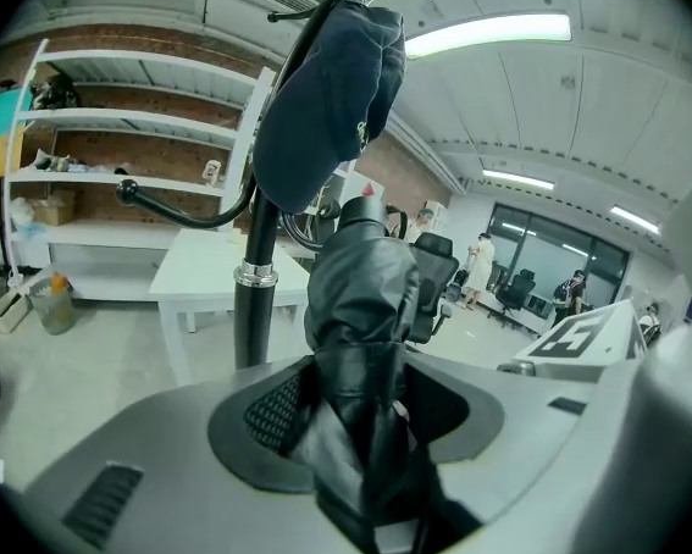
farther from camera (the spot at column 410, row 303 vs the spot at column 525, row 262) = The spot at column 525, row 262.
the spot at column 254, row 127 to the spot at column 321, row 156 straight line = 143.9cm.
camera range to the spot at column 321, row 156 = 14.4cm.
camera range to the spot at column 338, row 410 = 8.7cm.
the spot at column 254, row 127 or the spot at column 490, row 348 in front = The spot at column 254, row 127.
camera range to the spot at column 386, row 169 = 265.2cm.
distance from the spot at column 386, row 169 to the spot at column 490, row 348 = 312.6cm.
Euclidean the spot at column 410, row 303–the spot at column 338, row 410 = 7.1cm.
